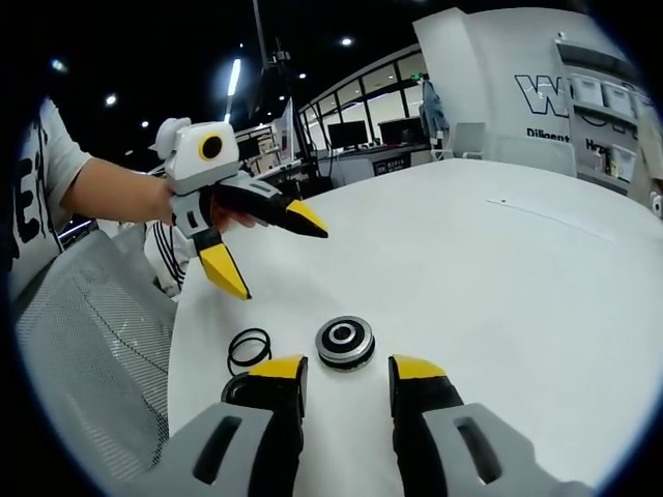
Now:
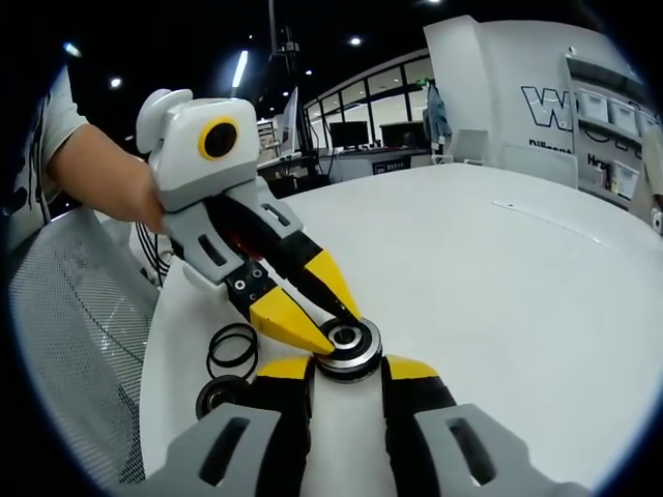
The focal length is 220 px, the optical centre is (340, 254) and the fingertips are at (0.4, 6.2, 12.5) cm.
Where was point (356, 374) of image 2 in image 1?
[353, 363]
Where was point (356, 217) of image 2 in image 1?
[356, 223]
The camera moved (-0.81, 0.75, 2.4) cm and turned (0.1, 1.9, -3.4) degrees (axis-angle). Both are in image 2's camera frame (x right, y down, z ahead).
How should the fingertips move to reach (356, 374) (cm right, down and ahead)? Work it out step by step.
Same point in image 1: (353, 363)
Lens distortion: large, but it mostly cancels out here
Corrected for the turn = (353, 363) rotated by (-0.1, -1.9, 3.4) degrees = (339, 364)
Disparity in x = 339 - 356 = -17 px
Pixels from centre = 339 - 340 = -1 px
Depth = (focal length * move right - pixels from centre * move ahead) / disparity = (220 * (-0.81) - (-1) * 2.4) / (-17) = (-178.2 - (-2.4)) / (-17) = -175.8 / (-17) = 10.3 cm
Right of the camera ~ 0.8 cm
Down from the camera ~ 6.2 cm
Offset = (right, down, depth) - fingertips = (0.8, 6.2, 10.3) - (0.4, 6.2, 12.5) = (0.4, 0.0, -2.2) cm
If I closed now, would that point be between the fingertips? yes
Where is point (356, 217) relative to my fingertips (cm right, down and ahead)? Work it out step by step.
Same point in image 1: (356, 223)
Lens distortion: small
Corrected for the turn = (356, 223) rotated by (-0.1, -1.9, 3.4) degrees = (350, 224)
Disparity in y = 224 - 217 = 7 px, too small to triangulate
Depth by eye ~ 35.9 cm
Right of the camera = (x - centre x) * depth / focal length = (356 - 340) * 35.9 / 220 = 2.6 cm
Down from the camera = (y - centre y) * depth / focal length = (217 - 254) * 35.9 / 220 = -6.0 cm
Offset = (right, down, depth) - fingertips = (2.6, -6.0, 35.9) - (0.4, 6.2, 12.5) = (2.2, -12.2, 23.4) cm
If I closed now, would that point be between the fingertips? no
